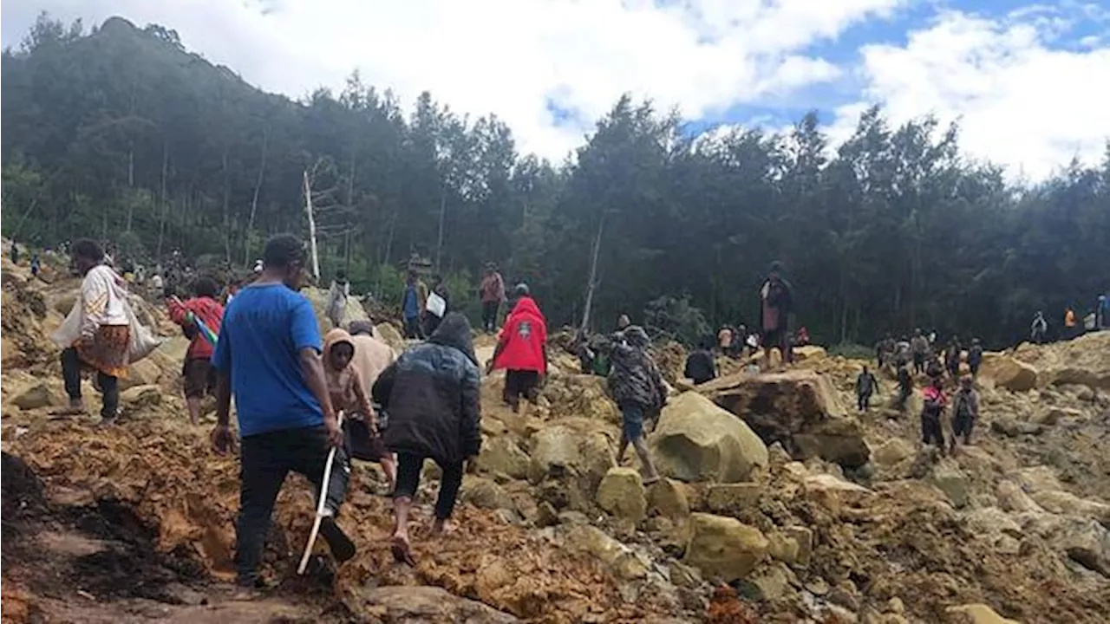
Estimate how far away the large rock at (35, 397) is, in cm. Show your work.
Endpoints: (10, 402), (54, 393)
Real size ≈ 36.6 cm
Size in pixels = sqrt((54 - 10)^2 + (402 - 393)^2) = 45 px
Focal length ≈ 1100 px
Distance from the camera = focal length * real size / size in pixels = 1100 * 36.6 / 45 = 894.7 cm
